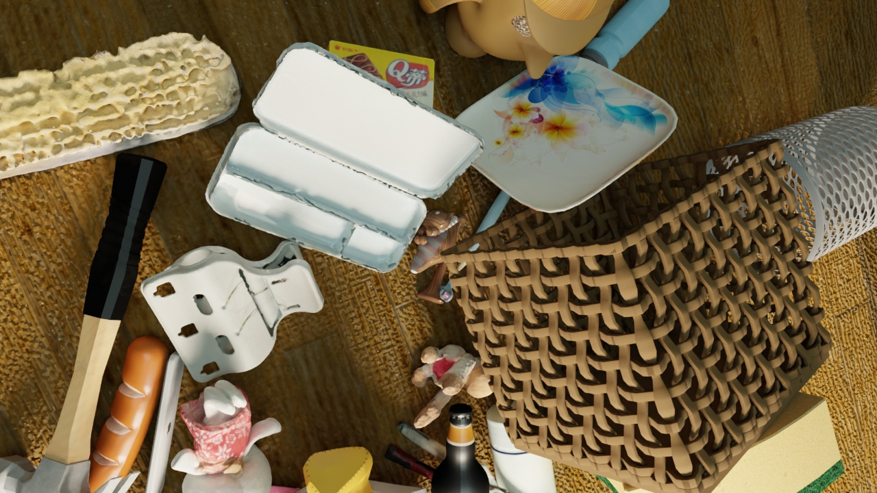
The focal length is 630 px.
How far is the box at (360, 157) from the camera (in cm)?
58.3
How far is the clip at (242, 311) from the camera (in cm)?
59.3
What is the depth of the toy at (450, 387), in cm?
67.6
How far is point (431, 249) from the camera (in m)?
0.644
